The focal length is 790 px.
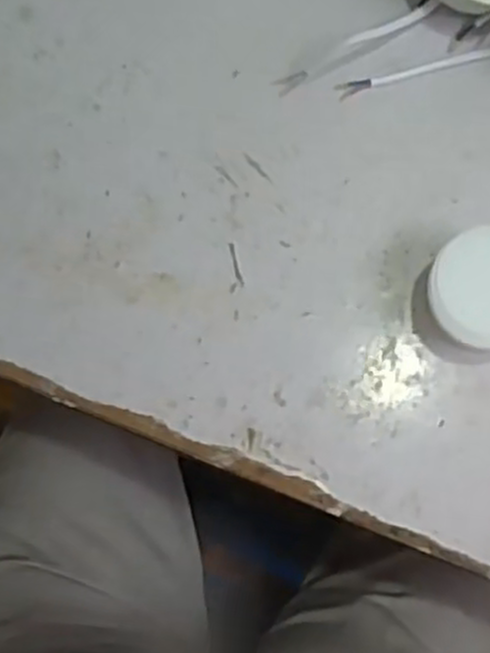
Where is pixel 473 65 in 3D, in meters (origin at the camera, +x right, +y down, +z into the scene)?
(0.134, -0.153, 0.468)

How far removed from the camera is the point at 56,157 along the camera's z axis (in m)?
0.471

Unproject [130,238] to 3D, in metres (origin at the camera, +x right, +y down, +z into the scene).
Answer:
(-0.066, -0.050, 0.464)

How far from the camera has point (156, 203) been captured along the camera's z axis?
18.35 inches

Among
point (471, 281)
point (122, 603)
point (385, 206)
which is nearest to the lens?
point (471, 281)

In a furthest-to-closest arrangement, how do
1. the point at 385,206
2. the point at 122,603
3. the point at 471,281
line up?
1. the point at 122,603
2. the point at 385,206
3. the point at 471,281

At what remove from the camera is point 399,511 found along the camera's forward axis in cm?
42.2

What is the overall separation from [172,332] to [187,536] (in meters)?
0.208

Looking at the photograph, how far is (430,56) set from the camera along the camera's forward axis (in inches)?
18.59

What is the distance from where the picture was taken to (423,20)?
475 millimetres

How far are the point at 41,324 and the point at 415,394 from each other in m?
0.212

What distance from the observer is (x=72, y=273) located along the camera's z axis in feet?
1.500

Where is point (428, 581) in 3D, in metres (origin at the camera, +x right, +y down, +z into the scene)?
(0.125, 0.174, 0.531)

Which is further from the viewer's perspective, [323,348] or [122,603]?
[122,603]

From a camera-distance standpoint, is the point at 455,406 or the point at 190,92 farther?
the point at 190,92

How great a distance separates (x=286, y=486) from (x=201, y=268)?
0.432 ft

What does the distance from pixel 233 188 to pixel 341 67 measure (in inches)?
3.78

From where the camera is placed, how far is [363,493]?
1.394 feet

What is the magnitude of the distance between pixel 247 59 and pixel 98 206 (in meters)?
0.124

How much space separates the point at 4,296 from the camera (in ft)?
1.508

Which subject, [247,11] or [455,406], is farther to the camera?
[247,11]

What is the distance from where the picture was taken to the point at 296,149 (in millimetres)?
465

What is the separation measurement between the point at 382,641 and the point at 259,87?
1.175 ft
